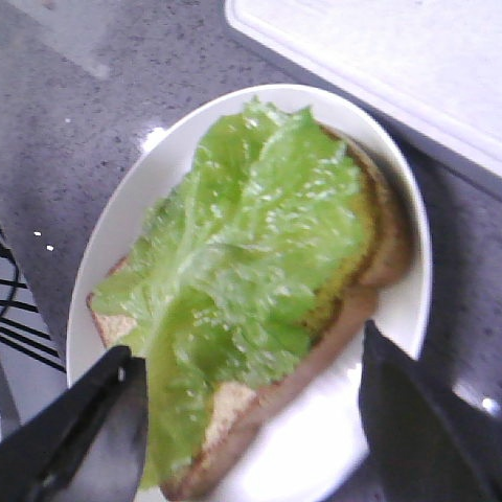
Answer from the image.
From the wrist camera's point of view, how high or low is the bread located at (241,408) relative to the gripper's aim? -> 0.051 metres down
right of the claw: the plate located at (309,449)? Write 1 for yes and 0 for no. -> 1
How far does the bread located at (241,408) lie from the point of view of this shot? -> ~0.184 metres
